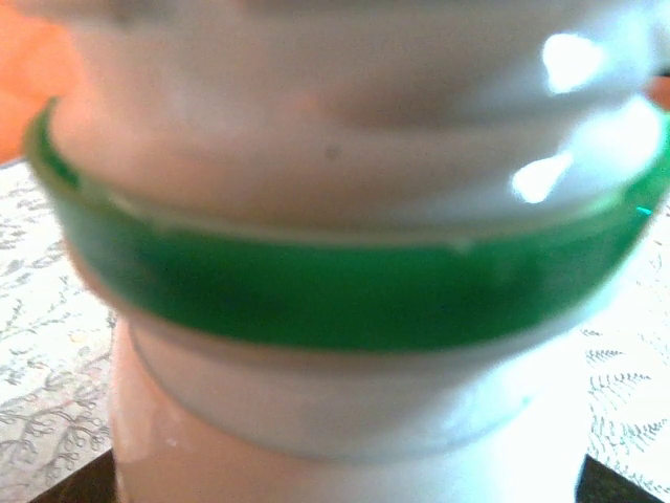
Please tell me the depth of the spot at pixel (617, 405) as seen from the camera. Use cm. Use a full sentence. The distance from the camera to the spot at pixel (617, 405) comes out to 23.9 centimetres.
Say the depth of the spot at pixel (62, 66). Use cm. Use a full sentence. By my estimate, the spot at pixel (62, 66) is 48.6 centimetres from the camera.
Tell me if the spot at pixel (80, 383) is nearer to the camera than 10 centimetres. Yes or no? No
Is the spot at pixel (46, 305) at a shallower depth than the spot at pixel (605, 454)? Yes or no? No
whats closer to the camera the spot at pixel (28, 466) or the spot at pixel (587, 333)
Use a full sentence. Depth-wise, of the spot at pixel (28, 466) and the spot at pixel (587, 333), the nearer is the spot at pixel (28, 466).
